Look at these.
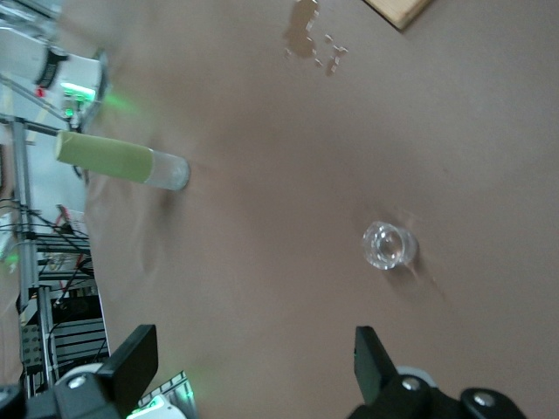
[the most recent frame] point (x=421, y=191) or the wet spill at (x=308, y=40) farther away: the wet spill at (x=308, y=40)
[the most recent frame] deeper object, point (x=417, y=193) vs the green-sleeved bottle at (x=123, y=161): the green-sleeved bottle at (x=123, y=161)
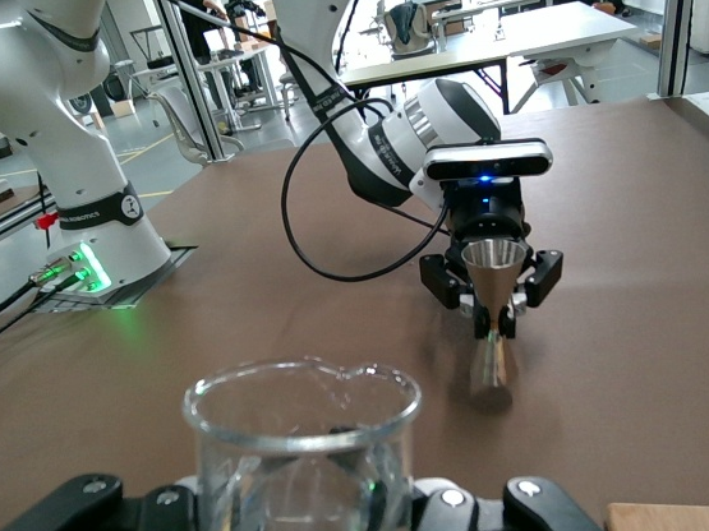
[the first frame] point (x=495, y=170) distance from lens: 362 millimetres
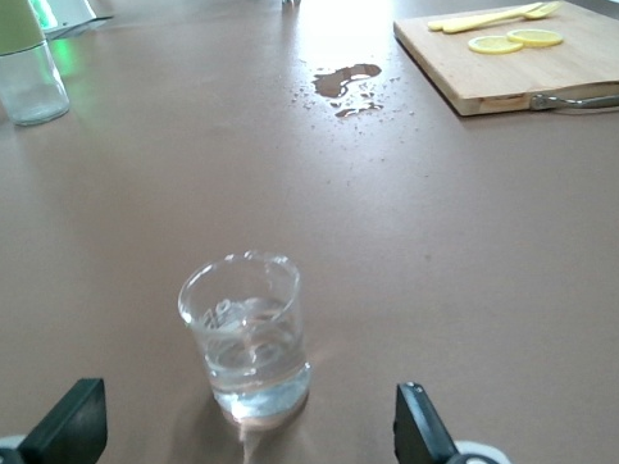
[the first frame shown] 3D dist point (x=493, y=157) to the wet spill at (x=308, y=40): 340 millimetres
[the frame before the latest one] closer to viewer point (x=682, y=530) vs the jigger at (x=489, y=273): point (x=682, y=530)
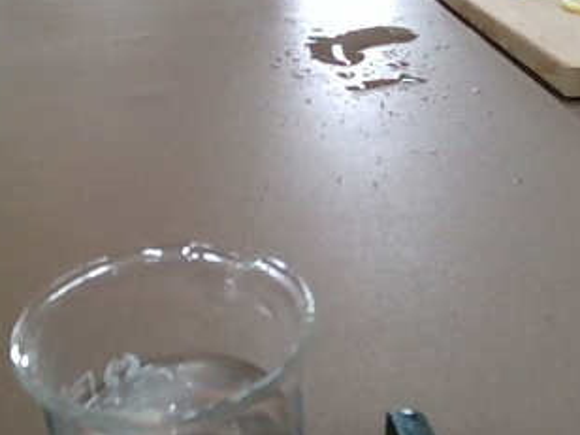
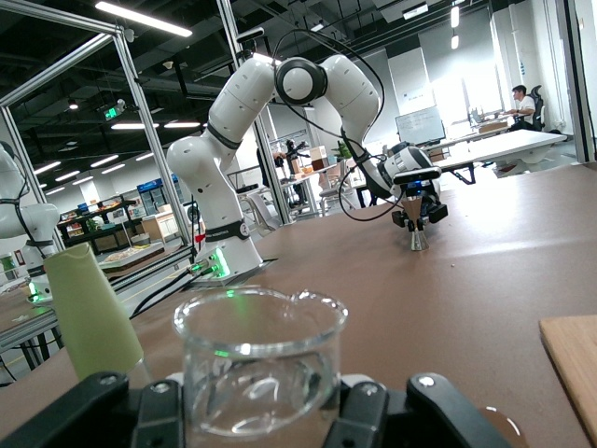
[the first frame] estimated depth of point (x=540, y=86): 346 millimetres
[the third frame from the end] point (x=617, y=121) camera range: 414 millimetres
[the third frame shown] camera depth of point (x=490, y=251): 293 millimetres
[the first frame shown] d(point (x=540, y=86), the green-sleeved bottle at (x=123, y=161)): 607 millimetres
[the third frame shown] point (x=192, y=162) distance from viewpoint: 434 millimetres
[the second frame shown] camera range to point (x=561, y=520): 103 millimetres
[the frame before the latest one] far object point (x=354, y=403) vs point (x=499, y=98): point (x=499, y=98)
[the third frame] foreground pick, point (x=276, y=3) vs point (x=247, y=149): point (x=247, y=149)
